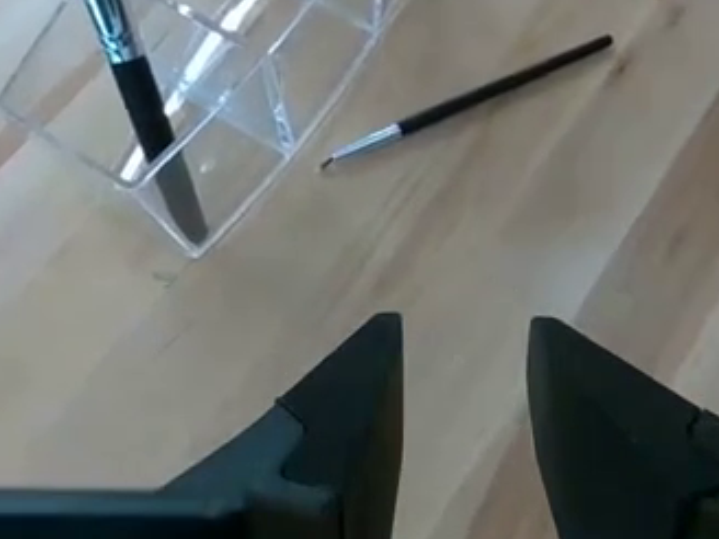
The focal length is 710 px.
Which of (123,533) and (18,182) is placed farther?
(18,182)

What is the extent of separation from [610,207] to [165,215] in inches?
7.06

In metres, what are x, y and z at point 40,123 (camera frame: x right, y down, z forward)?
(-0.132, -0.061, 0.301)

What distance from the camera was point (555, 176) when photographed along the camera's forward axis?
287mm

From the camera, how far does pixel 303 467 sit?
0.205 ft

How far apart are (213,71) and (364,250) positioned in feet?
0.34

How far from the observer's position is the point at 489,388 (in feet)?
0.87

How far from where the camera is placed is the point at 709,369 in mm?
264

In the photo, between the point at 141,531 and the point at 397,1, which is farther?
the point at 397,1

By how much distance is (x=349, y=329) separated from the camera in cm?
27.3

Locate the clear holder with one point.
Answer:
[233,16]

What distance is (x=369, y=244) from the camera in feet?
0.93

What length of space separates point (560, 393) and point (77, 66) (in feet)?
0.93

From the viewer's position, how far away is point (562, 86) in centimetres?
29.7

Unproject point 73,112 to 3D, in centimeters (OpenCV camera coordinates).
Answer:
(-11.9, -6.6, 30.2)

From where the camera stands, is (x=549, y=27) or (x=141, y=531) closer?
(x=141, y=531)

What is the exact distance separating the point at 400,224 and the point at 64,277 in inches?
5.17

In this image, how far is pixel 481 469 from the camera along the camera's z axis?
10.15 inches
